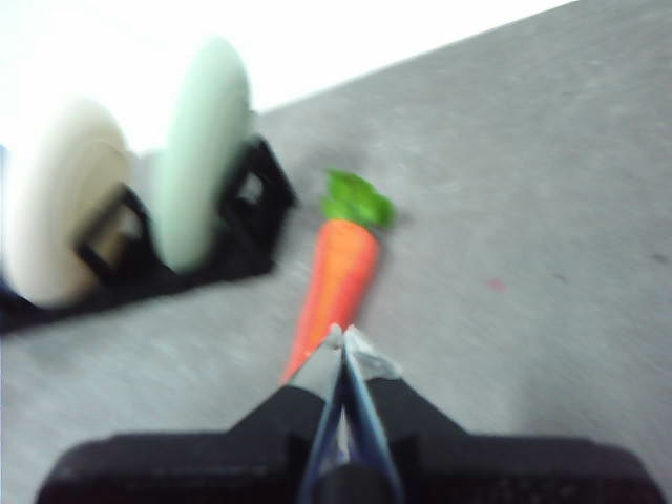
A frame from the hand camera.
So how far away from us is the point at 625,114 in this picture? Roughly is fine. The camera is 15 in from the point at 625,114.
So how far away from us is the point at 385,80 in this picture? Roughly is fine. The camera is 27 in from the point at 385,80.
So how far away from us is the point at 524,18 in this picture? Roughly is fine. The camera is 26 in from the point at 524,18.
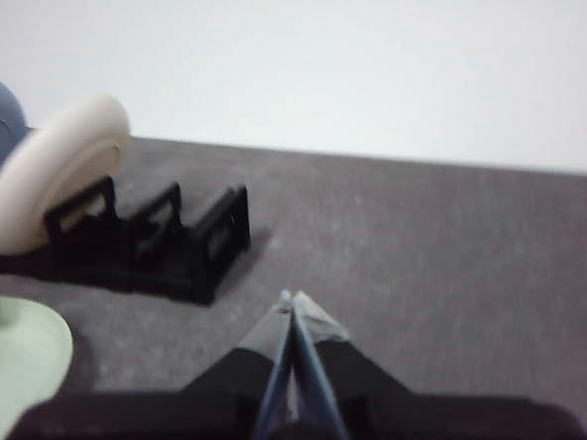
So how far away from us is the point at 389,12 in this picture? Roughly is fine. The camera is 27 in from the point at 389,12.
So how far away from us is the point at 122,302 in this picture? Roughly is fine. The camera is 17 in from the point at 122,302.
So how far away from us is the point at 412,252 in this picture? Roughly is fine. The camera is 20 in from the point at 412,252.
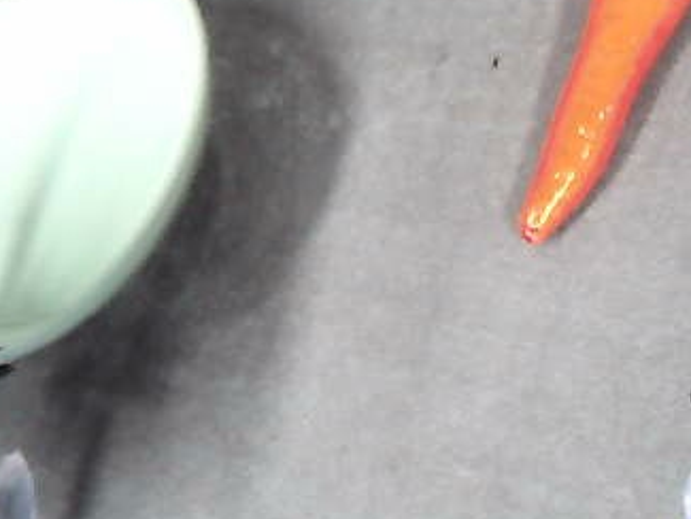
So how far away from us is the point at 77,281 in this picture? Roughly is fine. The camera is 16 in from the point at 77,281.
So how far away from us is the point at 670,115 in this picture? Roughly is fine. The camera is 15 in from the point at 670,115.
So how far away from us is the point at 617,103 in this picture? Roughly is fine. The camera is 14 in from the point at 617,103.
